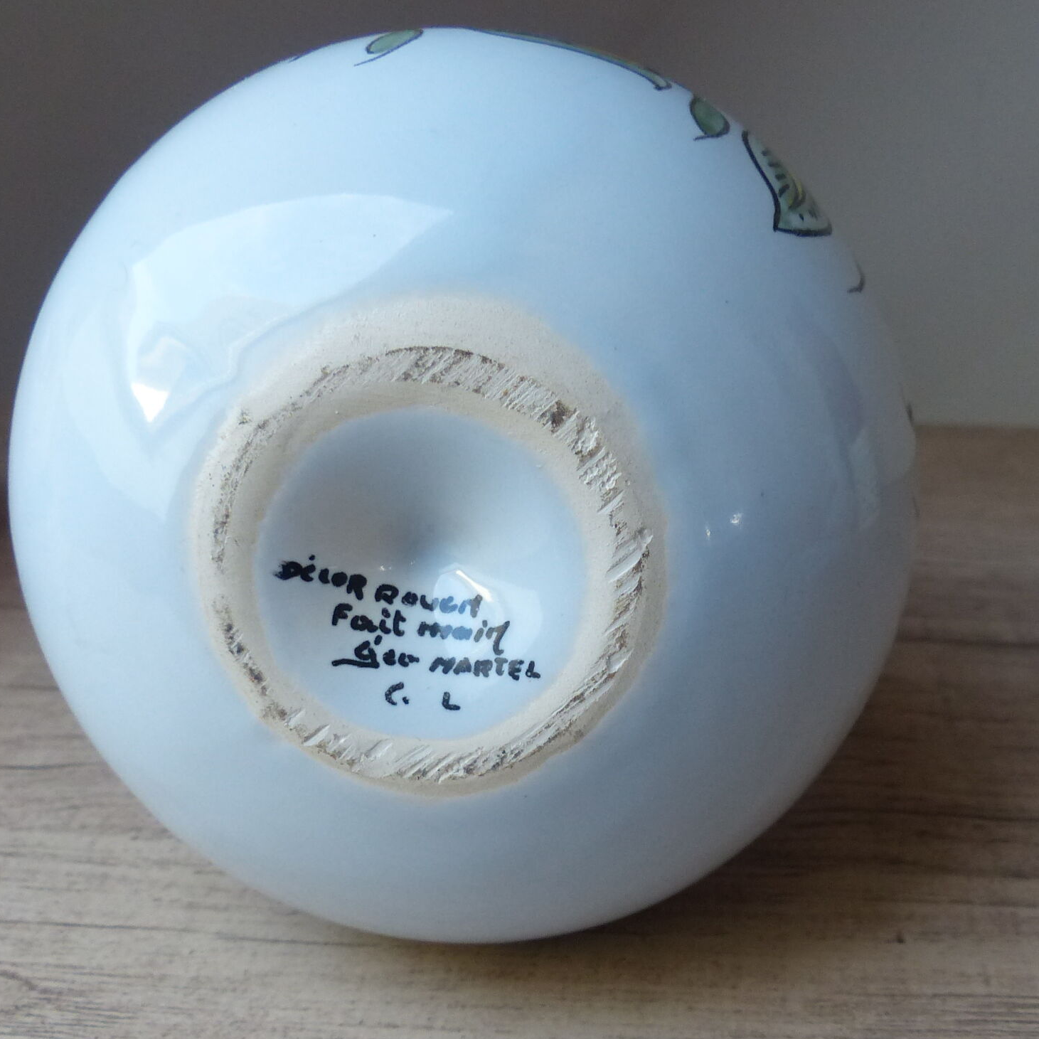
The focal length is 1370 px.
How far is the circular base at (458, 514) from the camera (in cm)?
14.1
